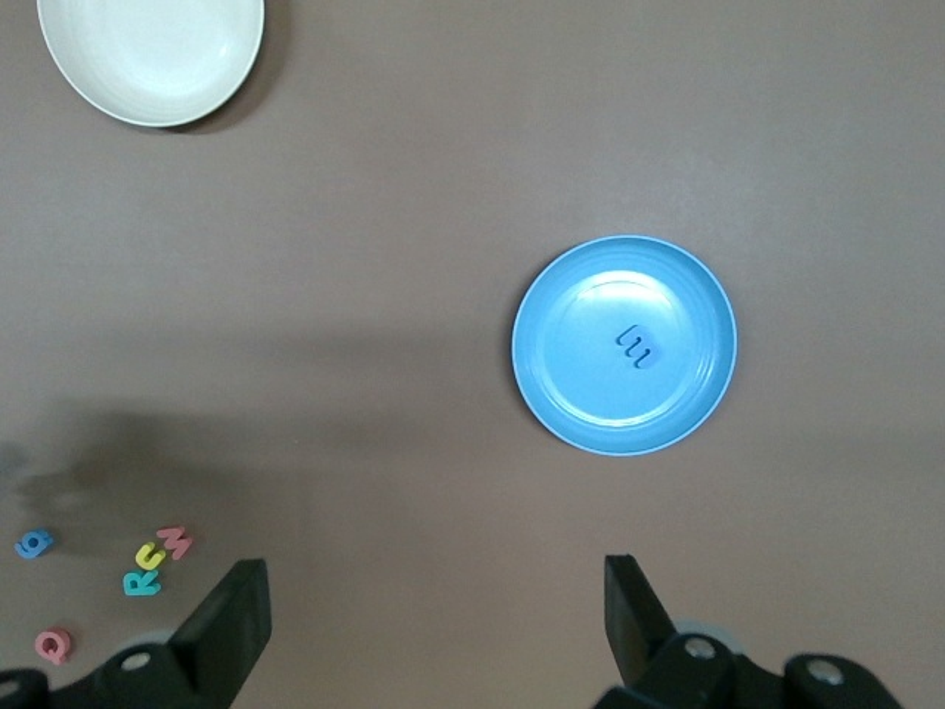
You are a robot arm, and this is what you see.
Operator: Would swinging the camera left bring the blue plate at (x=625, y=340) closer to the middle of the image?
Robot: No.
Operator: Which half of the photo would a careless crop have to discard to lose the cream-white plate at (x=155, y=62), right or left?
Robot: Left.
